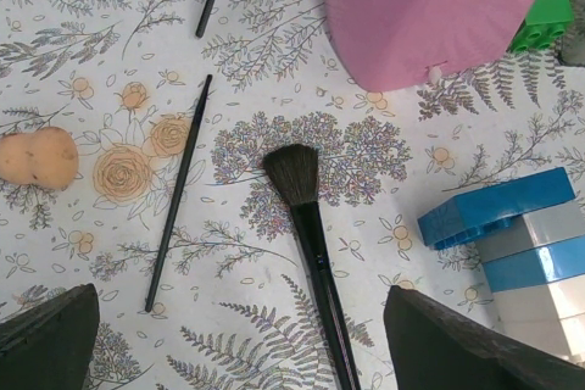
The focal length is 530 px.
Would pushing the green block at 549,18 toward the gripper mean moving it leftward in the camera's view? yes
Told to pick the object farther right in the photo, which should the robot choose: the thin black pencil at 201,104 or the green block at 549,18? the green block
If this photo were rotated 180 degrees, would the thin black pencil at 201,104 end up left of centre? no
